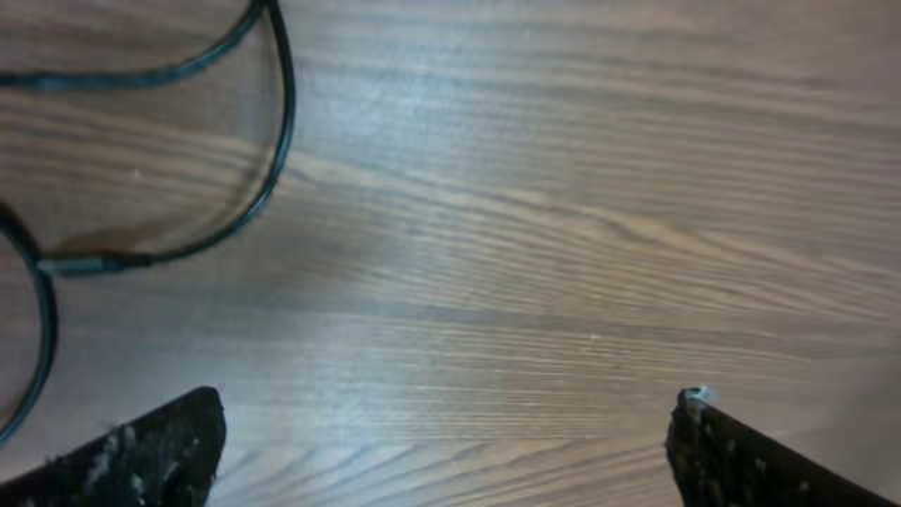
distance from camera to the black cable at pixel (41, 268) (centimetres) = 19.0
